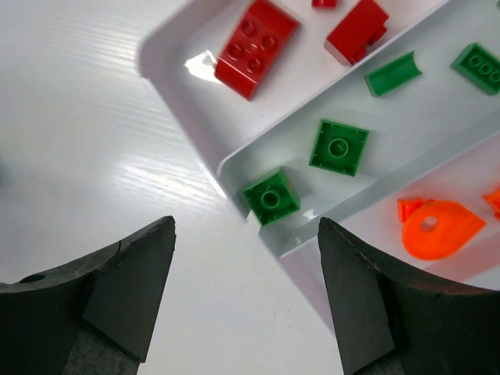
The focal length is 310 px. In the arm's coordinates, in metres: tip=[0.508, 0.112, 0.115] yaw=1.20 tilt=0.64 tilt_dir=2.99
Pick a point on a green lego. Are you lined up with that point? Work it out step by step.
Green lego: pixel (271, 196)
Going straight down, the gripper lands at: (266, 186)
Offset right in the picture: about 0.003 m
Offset up in the picture: about -0.008 m
Picture right, in the arm's axes = (cos(yaw), sin(yaw)) = (cos(1.20), sin(1.20)) = (0.362, 0.932)
Picture up, in the arm's axes = (-sin(yaw), cos(yaw)) = (-0.932, 0.362)
Move = offset right * picture right + offset up * picture up = 0.003 * (0.362, 0.932) + (-0.008) * (-0.932, 0.362) = (0.009, 0.000) m
Goal = tip + move = (0.508, 0.112) + (0.009, 0.000) = (0.517, 0.112) m
Length of the move = sqrt(0.009^2 + 0.000^2) = 0.009 m
Lined up (within 0.02 m)? 0.009 < 0.02, so yes
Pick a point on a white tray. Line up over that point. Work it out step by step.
White tray: pixel (181, 109)
Going straight down, the gripper lands at: (266, 186)
Offset right in the picture: about -0.062 m
Offset up in the picture: about 0.053 m
Picture right, in the arm's axes = (cos(yaw), sin(yaw)) = (cos(1.20), sin(1.20)) = (0.362, 0.932)
Picture up, in the arm's axes = (-sin(yaw), cos(yaw)) = (-0.932, 0.362)
Move = offset right * picture right + offset up * picture up = -0.062 * (0.362, 0.932) + 0.053 * (-0.932, 0.362) = (-0.072, -0.039) m
Goal = tip + move = (0.508, 0.112) + (-0.072, -0.039) = (0.436, 0.073) m
Length of the move = sqrt((-0.072)^2 + (-0.039)^2) = 0.082 m
Lined up before moving (within 0.02 m)? 0.082 >= 0.02, so no
